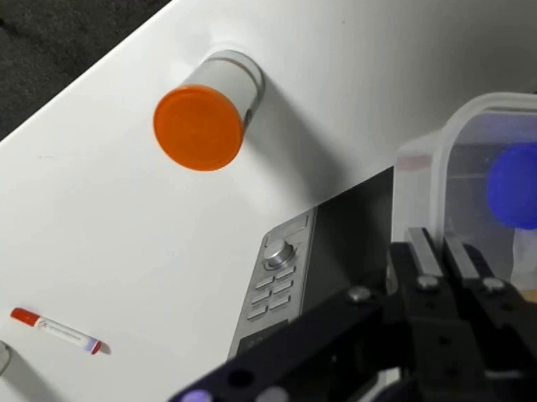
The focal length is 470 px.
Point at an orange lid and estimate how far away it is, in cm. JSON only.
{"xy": [199, 127], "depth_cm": 40.3}
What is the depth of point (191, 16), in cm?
48.2
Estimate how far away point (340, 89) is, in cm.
51.0
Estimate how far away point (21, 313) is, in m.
0.720
